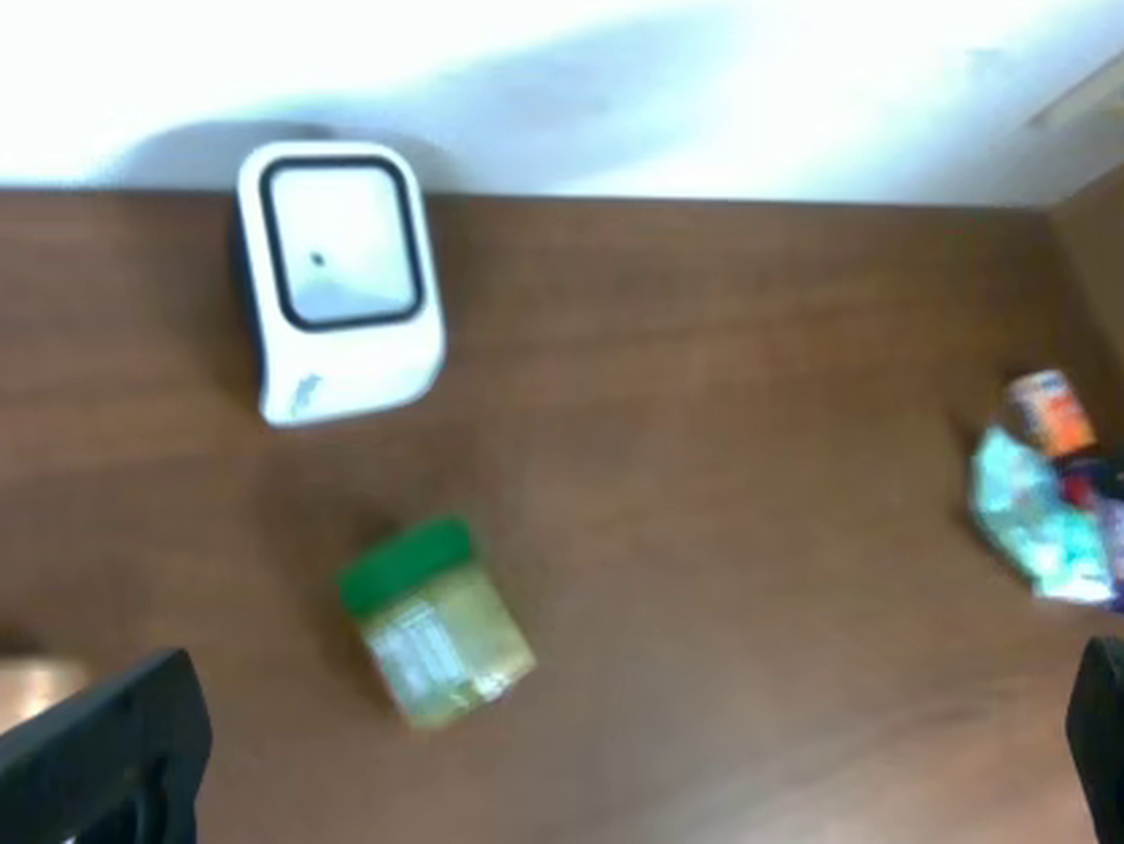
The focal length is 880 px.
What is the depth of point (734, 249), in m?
0.676
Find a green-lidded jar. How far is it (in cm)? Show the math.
Pixel: (440, 635)
Edges: (392, 540), (477, 706)
Apparent span = sqrt((477 - 392)^2 + (706 - 540)^2) = 186 px
Physical span: about 8.2 cm
Depth = focal length * physical span / apparent span = 880 * 8.2 / 186 = 38.8 cm
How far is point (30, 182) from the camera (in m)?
0.433
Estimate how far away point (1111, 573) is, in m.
0.684
